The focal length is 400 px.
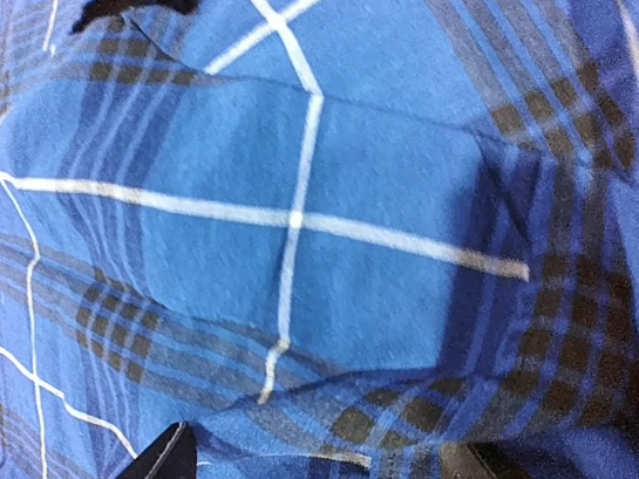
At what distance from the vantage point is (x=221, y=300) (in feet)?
0.342

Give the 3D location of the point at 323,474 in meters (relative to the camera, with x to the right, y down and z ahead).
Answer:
(0.001, 0.065, 0.097)

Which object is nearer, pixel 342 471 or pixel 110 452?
pixel 342 471

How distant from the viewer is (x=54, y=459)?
0.504 ft

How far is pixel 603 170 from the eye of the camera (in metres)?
0.077

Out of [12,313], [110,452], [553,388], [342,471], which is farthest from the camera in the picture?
[12,313]

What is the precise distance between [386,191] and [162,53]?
86 mm

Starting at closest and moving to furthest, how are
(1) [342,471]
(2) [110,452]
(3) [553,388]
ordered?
1. (3) [553,388]
2. (1) [342,471]
3. (2) [110,452]

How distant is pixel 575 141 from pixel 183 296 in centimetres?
11.0

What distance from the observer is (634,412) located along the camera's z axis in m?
0.067

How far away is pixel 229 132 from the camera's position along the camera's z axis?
0.100 metres

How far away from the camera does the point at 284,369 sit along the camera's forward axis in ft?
0.333

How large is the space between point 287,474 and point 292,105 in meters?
0.101

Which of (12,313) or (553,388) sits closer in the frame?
(553,388)

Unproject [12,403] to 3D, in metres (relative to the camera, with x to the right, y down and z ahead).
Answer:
(-0.177, 0.095, 0.170)

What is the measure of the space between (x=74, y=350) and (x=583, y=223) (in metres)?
0.176

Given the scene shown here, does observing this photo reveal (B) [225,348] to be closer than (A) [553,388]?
No

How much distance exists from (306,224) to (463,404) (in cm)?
5.7

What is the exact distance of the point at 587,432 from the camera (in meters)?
0.069

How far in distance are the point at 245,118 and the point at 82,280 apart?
9.4cm

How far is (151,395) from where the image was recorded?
11.3 centimetres

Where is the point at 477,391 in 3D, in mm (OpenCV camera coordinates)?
(37, 35, 84)

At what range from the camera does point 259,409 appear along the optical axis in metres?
0.100
